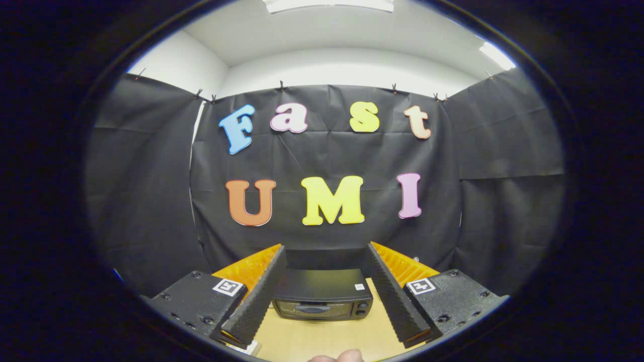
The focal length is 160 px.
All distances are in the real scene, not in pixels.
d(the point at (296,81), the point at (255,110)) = 37.3 centimeters
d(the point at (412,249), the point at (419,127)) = 85.2 centimeters
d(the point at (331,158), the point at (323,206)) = 28.9 centimeters
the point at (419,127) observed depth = 83.1 centimeters
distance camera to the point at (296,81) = 89.7 centimeters
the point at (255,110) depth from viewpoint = 85.1 centimeters
